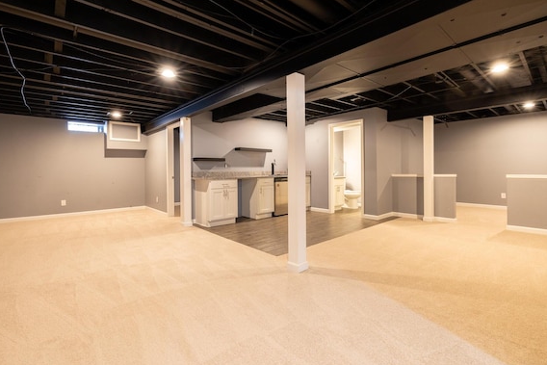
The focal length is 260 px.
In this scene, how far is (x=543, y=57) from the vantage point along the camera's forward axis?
339 cm

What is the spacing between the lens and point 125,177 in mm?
7821

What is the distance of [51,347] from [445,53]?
409 centimetres

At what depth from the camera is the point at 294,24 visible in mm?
2510

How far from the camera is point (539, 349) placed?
169 cm

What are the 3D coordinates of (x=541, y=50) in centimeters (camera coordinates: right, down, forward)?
(340, -167, 318)

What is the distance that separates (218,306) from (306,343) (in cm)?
86

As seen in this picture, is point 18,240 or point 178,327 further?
point 18,240

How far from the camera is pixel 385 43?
2292 mm

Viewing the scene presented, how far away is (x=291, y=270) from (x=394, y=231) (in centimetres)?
265

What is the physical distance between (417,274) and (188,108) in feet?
15.6

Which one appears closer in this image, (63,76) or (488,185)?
(63,76)

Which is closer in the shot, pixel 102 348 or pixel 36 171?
pixel 102 348

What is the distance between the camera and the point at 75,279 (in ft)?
9.73

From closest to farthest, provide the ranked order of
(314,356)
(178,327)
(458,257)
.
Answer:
(314,356), (178,327), (458,257)

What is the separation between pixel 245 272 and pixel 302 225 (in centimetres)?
84

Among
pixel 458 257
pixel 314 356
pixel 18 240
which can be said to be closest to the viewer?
pixel 314 356

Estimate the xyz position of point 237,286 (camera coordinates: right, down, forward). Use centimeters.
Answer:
(-36, 104, 269)

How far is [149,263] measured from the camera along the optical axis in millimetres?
3408

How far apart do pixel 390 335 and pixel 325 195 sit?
201 inches

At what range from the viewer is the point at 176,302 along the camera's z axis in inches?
94.5

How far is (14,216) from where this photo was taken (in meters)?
6.46

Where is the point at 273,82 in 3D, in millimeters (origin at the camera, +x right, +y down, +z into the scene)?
(0, -1267, 3276)
